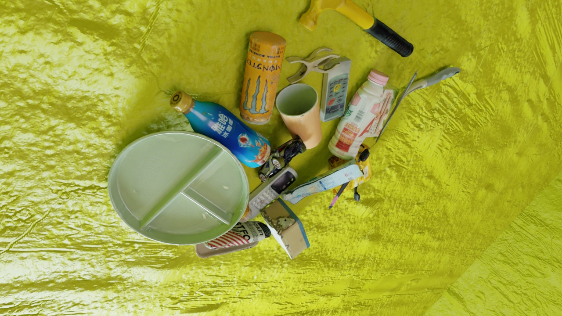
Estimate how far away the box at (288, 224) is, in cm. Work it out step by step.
Endpoints: (268, 205), (303, 250)
Actual size: about 13.6 cm
Size in pixels = sqrt((303 - 268)^2 + (250 - 205)^2) = 57 px
Focal length: about 400 px
Depth = focal length * actual size / size in pixels = 400 * 13.6 / 57 = 95.4 cm
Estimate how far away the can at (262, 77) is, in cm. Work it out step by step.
Endpoints: (269, 32), (251, 123)
Actual size: about 15.5 cm
Size in pixels = sqrt((269 - 251)^2 + (123 - 32)^2) = 93 px
Depth = focal length * actual size / size in pixels = 400 * 15.5 / 93 = 66.7 cm
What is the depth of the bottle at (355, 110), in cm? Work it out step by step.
Endpoints: (381, 72), (338, 157)
Actual size: about 20.6 cm
Size in pixels = sqrt((381 - 338)^2 + (157 - 72)^2) = 95 px
Depth = focal length * actual size / size in pixels = 400 * 20.6 / 95 = 86.7 cm
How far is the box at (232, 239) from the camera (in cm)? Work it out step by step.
Endpoints: (194, 247), (270, 229)
Actual size: about 17.0 cm
Size in pixels = sqrt((270 - 194)^2 + (247 - 229)^2) = 78 px
Depth = focal length * actual size / size in pixels = 400 * 17.0 / 78 = 87.2 cm
